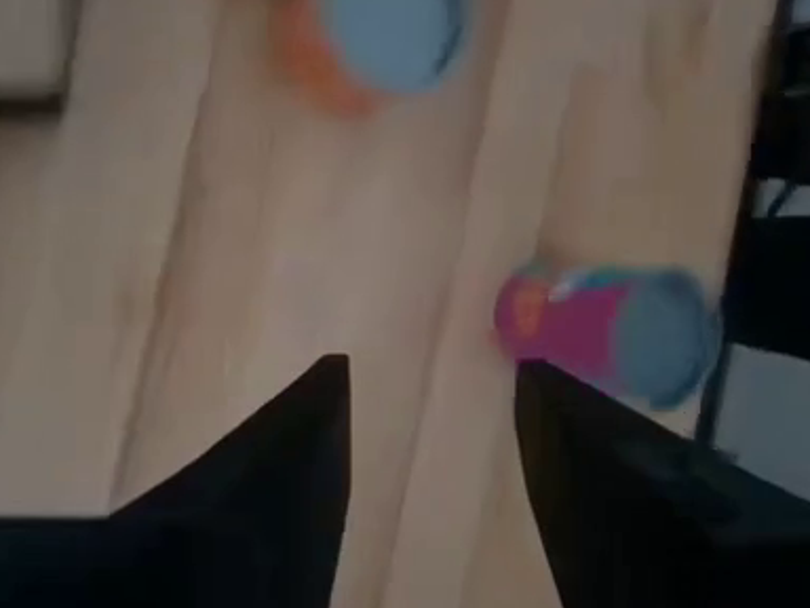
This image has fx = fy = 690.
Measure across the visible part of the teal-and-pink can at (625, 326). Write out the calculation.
Actual span ≈ 10.3 cm
Endpoints: (503, 288), (716, 355)
Span in pixels = sqrt((716 - 503)^2 + (355 - 288)^2) = 223 px
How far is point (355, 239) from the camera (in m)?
0.316
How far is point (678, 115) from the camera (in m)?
0.402
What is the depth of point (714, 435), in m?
0.437
